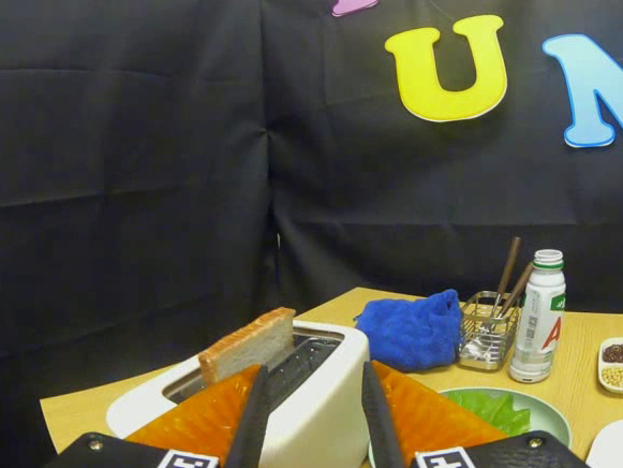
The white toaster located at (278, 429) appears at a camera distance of 0.167m.
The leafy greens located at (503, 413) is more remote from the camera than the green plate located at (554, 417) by 0.041m.
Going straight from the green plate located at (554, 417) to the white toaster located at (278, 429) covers 0.309m.
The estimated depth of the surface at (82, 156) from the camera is 0.699m.
